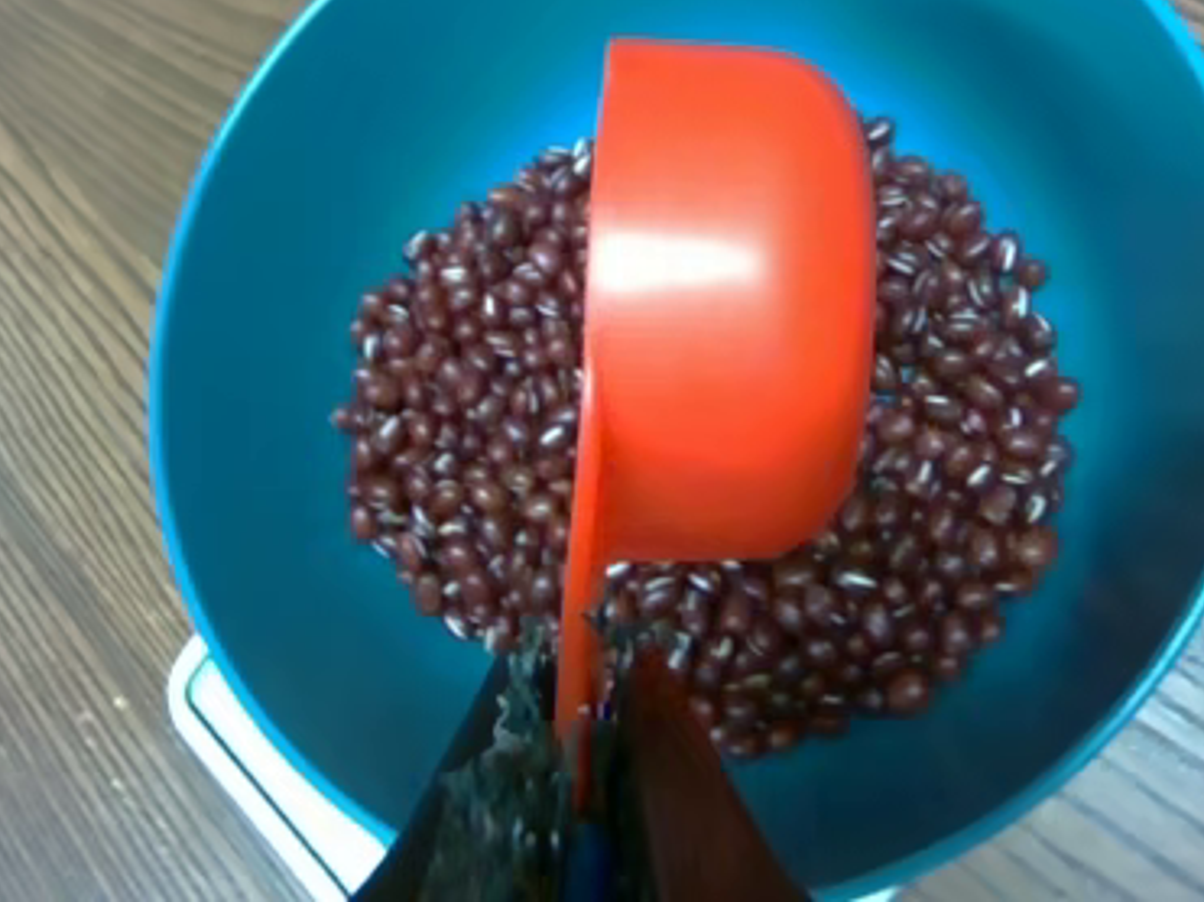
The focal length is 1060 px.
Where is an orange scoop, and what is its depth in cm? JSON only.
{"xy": [728, 352], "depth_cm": 10.2}
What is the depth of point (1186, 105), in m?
0.141
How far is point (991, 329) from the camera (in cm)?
18.9
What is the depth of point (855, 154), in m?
0.111
